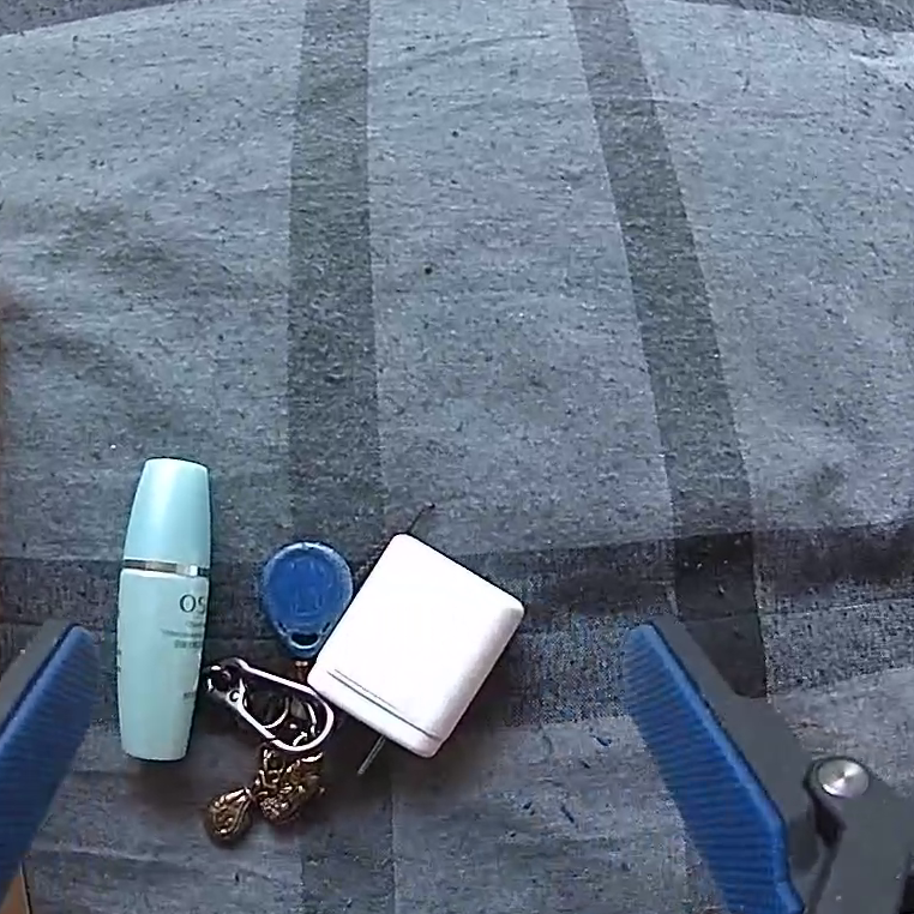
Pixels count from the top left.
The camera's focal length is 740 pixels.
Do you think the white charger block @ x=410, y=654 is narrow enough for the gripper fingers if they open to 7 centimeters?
yes
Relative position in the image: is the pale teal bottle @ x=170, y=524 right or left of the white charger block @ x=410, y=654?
left
